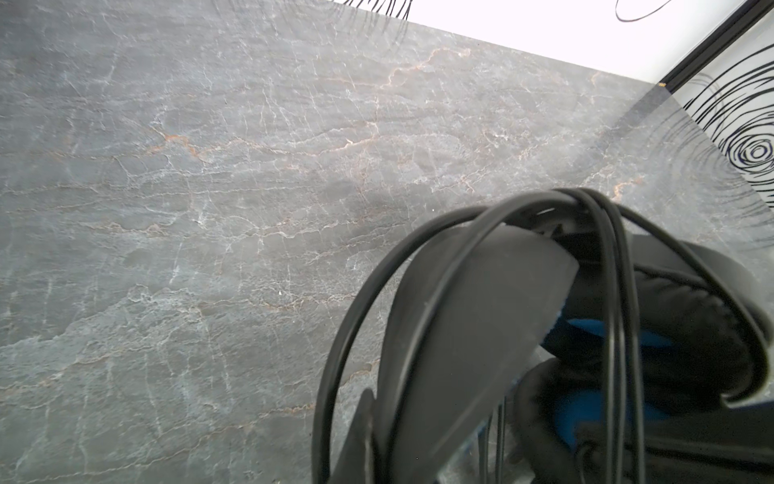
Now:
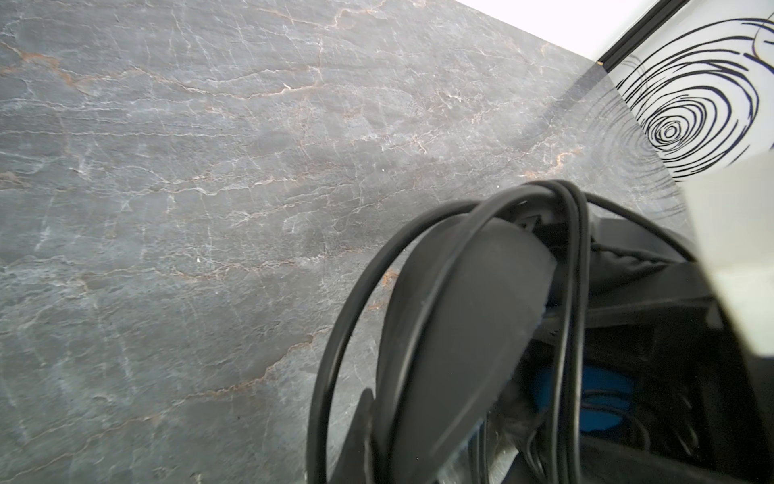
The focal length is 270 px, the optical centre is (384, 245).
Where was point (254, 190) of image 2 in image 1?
[323, 233]
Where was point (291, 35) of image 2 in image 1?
[353, 97]
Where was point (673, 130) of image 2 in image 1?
[761, 149]
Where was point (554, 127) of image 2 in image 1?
[610, 157]
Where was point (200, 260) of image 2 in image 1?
[281, 293]
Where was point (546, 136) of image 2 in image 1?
[600, 167]
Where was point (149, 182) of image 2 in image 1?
[245, 228]
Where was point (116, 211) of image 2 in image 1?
[222, 253]
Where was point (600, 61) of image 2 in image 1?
[662, 82]
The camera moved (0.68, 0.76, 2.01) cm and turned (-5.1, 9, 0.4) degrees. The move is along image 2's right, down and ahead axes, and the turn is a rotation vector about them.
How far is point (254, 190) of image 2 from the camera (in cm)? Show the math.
In image 1: (323, 233)
Lens distortion: small
Corrected for the turn = (323, 233) rotated by (5.1, -9, -0.4) degrees = (275, 208)
Shift in x = 275 - 254 = 21 px
Pixels from centre = 275 - 384 = -109 px
Depth = (focal length * move right - pixels from centre * move ahead) / shift = (270 * 0.68 - (-109) * 2.01) / 21 = (183.6 - (-219.09)) / 21 = 402.69 / 21 = 19.2 cm
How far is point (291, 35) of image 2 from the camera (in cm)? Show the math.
In image 1: (353, 97)
Lens distortion: small, but non-square pixels can throw off triangulation
Depth by eye ~ 26.2 cm
